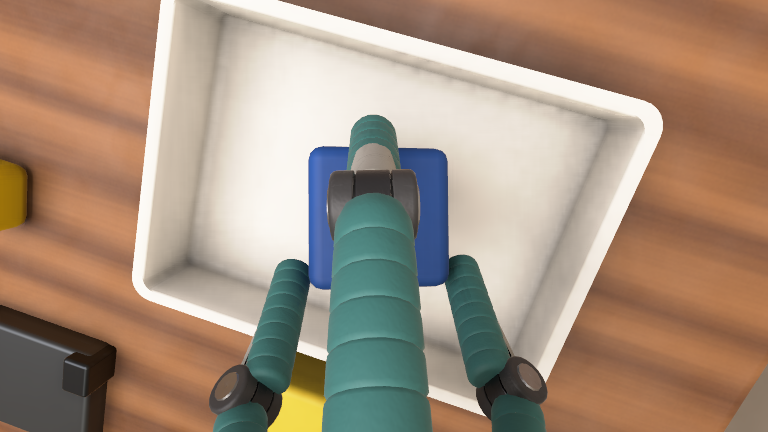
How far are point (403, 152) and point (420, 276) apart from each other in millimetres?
44

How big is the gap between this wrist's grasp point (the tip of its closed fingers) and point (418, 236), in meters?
0.015

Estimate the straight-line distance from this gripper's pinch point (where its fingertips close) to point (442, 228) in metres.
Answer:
0.025

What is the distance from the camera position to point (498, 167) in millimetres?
215

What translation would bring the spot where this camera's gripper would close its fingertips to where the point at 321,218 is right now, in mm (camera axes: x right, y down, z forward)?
(-18, -10, -1)

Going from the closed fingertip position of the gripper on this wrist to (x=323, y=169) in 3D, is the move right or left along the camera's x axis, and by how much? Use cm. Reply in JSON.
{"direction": "left", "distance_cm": 1.8}

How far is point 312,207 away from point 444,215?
0.151 ft

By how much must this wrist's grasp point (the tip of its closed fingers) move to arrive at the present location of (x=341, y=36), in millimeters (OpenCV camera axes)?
(-16, -91, 41)

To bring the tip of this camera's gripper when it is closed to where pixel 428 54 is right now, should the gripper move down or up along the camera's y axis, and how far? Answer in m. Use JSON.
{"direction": "up", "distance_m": 0.081}

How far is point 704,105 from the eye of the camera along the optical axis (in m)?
0.196

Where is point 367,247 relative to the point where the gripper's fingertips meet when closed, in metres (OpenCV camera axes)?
(0.000, -0.006, -0.074)

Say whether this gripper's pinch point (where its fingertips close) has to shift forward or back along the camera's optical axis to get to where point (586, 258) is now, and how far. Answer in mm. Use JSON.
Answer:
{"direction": "forward", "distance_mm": 47}

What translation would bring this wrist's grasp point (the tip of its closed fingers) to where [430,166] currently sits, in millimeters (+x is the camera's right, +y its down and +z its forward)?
(19, -28, 4)

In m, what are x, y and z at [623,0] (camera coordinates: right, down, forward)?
(0.117, -0.105, 0.191)

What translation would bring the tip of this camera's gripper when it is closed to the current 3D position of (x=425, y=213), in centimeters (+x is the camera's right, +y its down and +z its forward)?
(1.7, -1.2, 0.4)

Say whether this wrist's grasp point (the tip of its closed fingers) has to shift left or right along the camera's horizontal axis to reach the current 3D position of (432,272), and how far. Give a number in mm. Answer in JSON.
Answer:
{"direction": "right", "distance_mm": 19}

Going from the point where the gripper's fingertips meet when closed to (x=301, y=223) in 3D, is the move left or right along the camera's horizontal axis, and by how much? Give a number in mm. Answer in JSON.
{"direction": "left", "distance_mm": 48}

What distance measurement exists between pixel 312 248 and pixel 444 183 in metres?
0.051

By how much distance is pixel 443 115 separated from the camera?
0.213 m

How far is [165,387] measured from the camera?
292 mm
